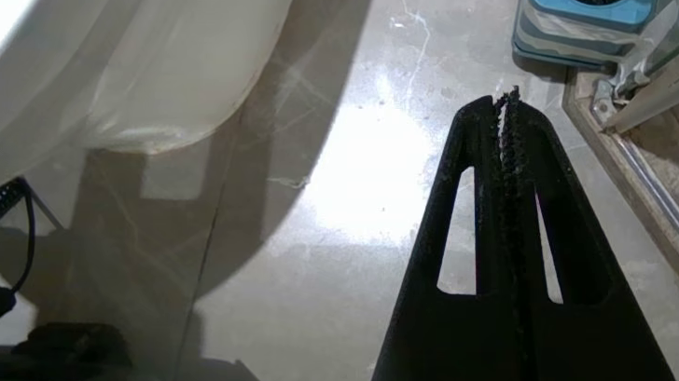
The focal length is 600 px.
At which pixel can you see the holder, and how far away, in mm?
[585,11], 420 mm

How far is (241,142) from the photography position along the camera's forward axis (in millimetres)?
598

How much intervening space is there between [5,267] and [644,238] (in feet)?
1.997

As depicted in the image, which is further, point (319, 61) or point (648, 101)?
point (319, 61)

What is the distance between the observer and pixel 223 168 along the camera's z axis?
599mm

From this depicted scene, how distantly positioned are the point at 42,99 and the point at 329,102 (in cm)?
33.0

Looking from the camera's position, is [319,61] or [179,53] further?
[319,61]

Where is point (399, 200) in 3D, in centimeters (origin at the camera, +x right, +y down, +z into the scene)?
(5.7, 0.9, 57.9)

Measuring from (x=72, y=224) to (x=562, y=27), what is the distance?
1.589ft

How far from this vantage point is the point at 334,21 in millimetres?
592

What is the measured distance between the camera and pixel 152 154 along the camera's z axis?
2.001 feet

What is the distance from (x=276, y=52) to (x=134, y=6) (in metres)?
0.285

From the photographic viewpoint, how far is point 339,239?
58.3 centimetres

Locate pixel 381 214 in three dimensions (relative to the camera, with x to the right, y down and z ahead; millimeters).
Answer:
(39, 22, 579)

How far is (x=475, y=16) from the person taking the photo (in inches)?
23.05

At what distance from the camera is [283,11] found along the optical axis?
23.56 inches

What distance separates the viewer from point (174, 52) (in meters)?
0.458
